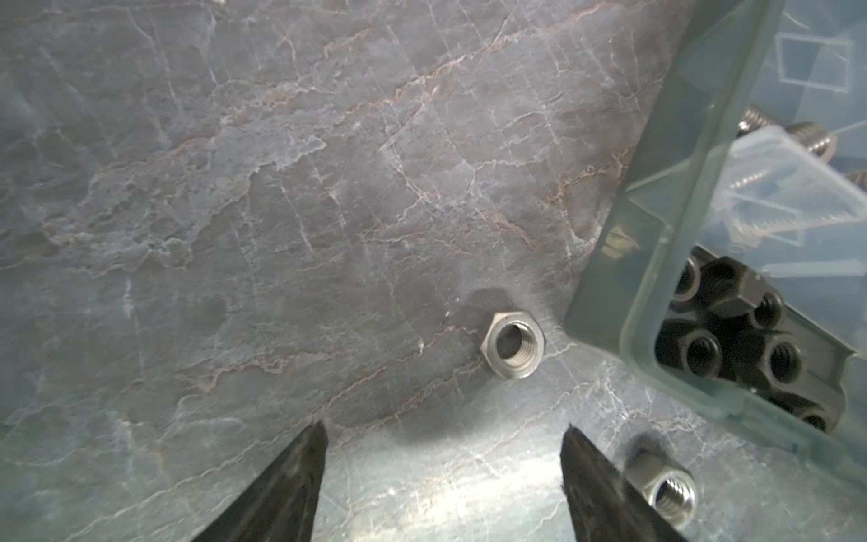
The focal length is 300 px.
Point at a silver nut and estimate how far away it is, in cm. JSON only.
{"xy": [513, 362], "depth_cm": 12.0}
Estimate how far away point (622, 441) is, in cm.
13.2
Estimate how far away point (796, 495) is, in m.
0.145
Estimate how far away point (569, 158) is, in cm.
13.4
